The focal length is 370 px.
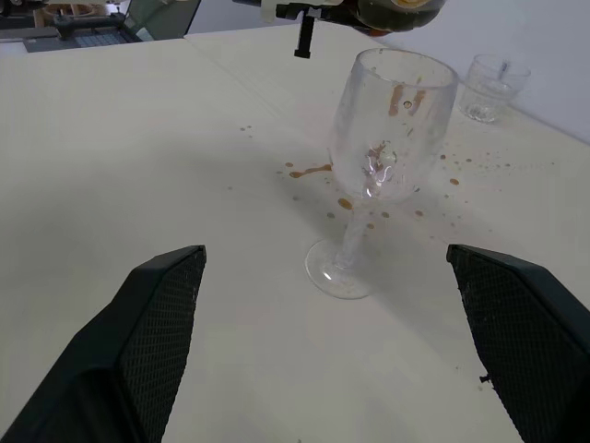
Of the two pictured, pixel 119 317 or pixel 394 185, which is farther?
pixel 394 185

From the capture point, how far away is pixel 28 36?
3.139 feet

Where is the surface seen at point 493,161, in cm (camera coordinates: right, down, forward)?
(26.7, -8.3, 48.4)

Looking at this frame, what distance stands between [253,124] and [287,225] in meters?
0.19

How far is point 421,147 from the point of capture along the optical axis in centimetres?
20.7

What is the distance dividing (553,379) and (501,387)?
0.053 ft

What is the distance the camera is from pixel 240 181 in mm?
382

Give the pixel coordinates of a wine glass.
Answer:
(396,102)

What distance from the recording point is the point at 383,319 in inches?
11.22

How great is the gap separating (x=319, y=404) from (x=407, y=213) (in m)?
0.22

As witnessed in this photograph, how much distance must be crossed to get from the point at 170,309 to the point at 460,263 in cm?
7.5

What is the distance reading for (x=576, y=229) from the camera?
15.85 inches

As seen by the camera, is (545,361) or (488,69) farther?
(488,69)

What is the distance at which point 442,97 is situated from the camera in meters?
0.19

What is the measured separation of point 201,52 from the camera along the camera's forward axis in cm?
62.7

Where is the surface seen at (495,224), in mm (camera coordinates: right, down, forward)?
(216, 1, 388)

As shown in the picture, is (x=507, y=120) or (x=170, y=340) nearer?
(x=170, y=340)

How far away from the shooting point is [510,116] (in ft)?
1.96
